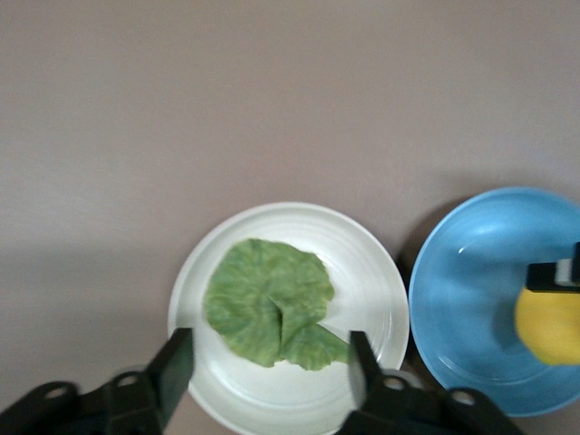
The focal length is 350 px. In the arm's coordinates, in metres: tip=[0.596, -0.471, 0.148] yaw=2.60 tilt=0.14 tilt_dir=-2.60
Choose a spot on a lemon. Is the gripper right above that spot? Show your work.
Lemon: at (548, 314)
Where the gripper would land: (270, 300)
Offset right in the image ≈ 0.207 m
Offset up in the image ≈ -0.007 m
Image right, in the arm's axes = (cos(yaw), sin(yaw)) = (cos(2.60), sin(2.60)) = (-0.857, 0.516)
Image up, in the arm's axes = (-sin(yaw), cos(yaw)) = (-0.516, -0.857)
Move = offset right * image right + offset up * image up = 0.207 * (-0.857, 0.516) + (-0.007) * (-0.516, -0.857) = (-0.174, 0.113) m
New position = tip + move = (0.596, -0.471) + (-0.174, 0.113) = (0.422, -0.358) m
Distance to move = sqrt((-0.174)^2 + 0.113^2) = 0.207 m
Lined up (within 0.02 m)? 0.207 >= 0.02, so no
